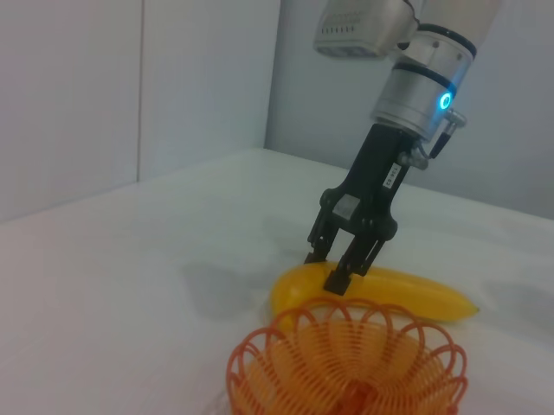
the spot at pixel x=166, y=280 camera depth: 483 mm
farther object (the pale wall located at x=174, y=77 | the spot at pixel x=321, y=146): the spot at pixel x=321, y=146
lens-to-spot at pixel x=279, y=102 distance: 1070 mm
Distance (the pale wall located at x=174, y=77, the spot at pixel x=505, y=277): 503 mm
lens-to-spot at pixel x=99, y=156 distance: 655 mm
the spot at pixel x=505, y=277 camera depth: 591 mm
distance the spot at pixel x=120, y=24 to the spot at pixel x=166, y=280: 334 mm
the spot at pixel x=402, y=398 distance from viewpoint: 341 mm
